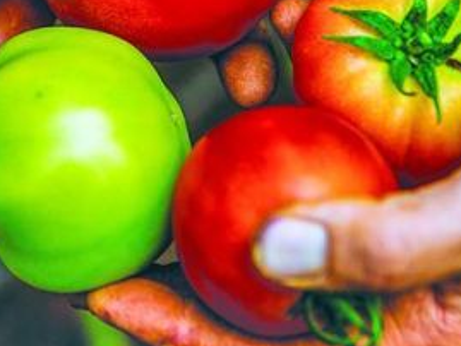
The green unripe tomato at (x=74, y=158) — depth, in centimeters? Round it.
About 46 centimeters
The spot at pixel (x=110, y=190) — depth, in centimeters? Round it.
About 47 centimeters
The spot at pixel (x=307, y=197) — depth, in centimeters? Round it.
About 45 centimeters
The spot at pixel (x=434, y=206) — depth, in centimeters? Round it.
About 44 centimeters
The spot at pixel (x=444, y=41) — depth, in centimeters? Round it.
About 49 centimeters
